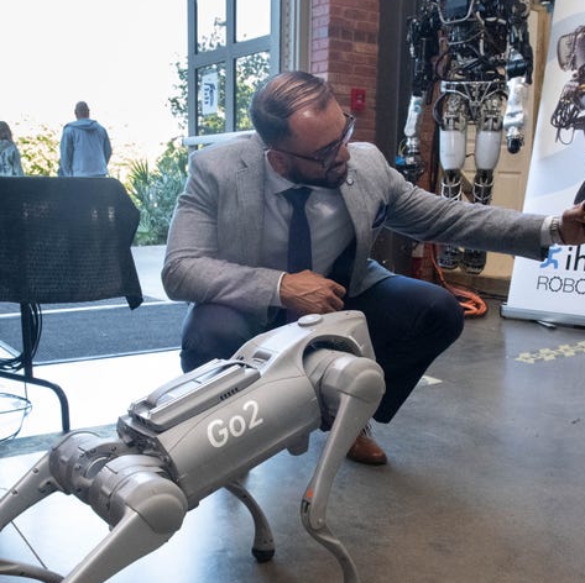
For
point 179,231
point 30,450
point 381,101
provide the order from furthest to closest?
1. point 381,101
2. point 30,450
3. point 179,231

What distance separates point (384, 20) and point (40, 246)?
3.17 metres

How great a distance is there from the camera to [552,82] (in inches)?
164

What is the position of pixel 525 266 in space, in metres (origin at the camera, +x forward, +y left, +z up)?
(4.20, -1.31, 0.14)

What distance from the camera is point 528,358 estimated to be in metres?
3.30

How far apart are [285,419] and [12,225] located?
52.2 inches

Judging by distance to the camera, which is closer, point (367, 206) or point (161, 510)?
point (161, 510)

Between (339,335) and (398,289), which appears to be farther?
(398,289)

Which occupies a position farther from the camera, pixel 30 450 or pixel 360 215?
pixel 30 450

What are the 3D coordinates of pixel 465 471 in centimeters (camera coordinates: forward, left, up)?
(202, -48, -49)

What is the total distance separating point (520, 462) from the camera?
6.87 ft

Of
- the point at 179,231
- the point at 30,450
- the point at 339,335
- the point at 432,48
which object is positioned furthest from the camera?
the point at 432,48

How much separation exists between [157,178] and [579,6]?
18.2 ft

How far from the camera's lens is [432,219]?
1.92 meters

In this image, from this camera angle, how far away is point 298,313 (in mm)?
1692

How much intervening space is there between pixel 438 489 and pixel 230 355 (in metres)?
0.65

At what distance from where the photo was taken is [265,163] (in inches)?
70.7

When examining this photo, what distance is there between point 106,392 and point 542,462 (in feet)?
5.13

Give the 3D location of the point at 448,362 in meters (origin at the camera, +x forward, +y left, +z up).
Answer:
(3.20, -0.67, -0.31)

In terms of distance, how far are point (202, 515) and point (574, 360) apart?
7.01 ft

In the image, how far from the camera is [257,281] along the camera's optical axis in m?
1.63

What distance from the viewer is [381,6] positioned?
15.3 feet

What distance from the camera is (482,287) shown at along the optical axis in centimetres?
499
